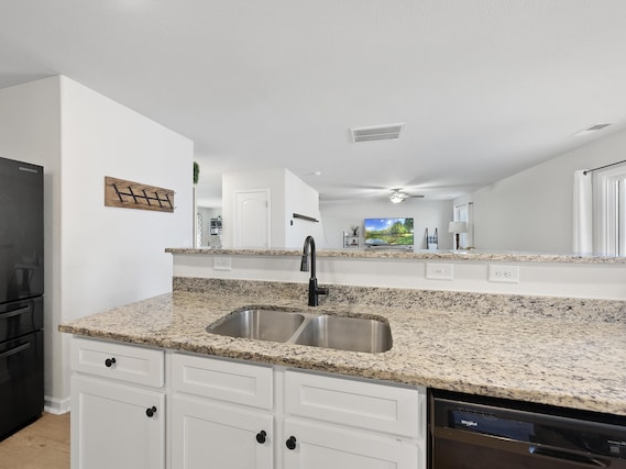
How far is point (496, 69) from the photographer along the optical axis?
1.92 m

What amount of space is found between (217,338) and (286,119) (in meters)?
2.26

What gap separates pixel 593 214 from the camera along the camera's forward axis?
3.47 m

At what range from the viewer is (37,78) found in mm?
2009

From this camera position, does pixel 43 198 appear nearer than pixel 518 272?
No

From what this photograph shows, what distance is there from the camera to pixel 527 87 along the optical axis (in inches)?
84.2

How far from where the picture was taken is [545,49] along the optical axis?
5.61 feet

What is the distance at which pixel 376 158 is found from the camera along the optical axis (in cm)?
415

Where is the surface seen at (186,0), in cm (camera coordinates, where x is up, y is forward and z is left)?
(110, 136, 60)

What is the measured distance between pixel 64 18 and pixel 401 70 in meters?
1.93

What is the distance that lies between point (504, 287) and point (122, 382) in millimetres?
1631

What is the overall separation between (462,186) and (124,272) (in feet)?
20.7

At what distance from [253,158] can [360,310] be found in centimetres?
321

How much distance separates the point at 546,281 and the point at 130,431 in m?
1.79

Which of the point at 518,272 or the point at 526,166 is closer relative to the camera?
the point at 518,272

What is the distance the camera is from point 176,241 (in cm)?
304

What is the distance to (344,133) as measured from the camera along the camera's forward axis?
3.12m

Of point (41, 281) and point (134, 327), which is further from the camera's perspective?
point (41, 281)

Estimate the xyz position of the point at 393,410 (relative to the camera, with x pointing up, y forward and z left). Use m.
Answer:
(-0.48, 0.79, -0.22)

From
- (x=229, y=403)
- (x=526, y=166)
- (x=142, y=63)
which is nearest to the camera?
(x=229, y=403)

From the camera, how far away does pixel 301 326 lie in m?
1.34

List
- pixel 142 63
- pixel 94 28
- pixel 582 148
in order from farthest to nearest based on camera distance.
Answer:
pixel 582 148
pixel 142 63
pixel 94 28

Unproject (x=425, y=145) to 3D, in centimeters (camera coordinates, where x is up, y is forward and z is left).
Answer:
(109, 355, -137)
